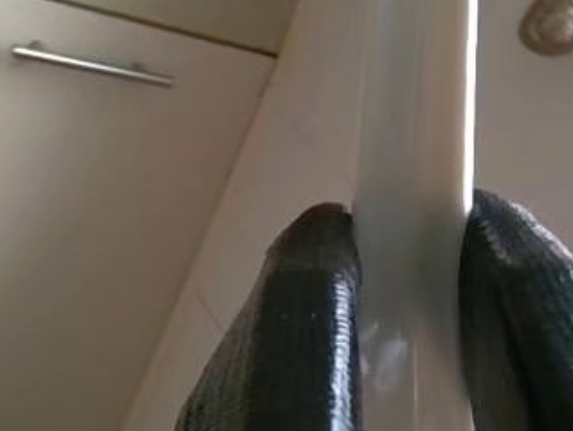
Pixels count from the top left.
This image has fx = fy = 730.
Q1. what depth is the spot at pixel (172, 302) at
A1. About 91.2 centimeters from the camera.

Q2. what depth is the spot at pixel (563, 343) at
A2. About 6.3 centimeters from the camera.

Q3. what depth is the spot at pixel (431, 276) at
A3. About 9.2 centimeters from the camera.

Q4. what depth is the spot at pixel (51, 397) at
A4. About 90.8 centimeters from the camera.

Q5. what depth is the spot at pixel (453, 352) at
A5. About 9.1 centimeters from the camera.

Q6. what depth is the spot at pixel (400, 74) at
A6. About 9.5 centimeters from the camera.

